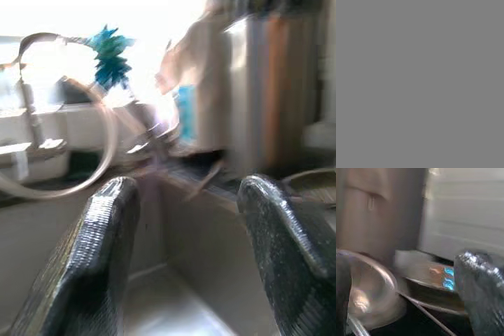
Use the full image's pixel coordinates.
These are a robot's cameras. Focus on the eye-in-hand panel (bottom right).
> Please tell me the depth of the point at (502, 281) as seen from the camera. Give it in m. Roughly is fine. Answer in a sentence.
The estimated depth of the point at (502, 281) from the camera is 0.08 meters.
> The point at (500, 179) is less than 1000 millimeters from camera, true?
yes
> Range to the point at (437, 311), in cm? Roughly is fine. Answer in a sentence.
In camera coordinates, the point at (437, 311) has a depth of 32 centimeters.
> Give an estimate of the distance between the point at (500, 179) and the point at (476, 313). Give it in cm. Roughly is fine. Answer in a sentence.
Taking depth into account, the point at (500, 179) and the point at (476, 313) are 50 centimeters apart.
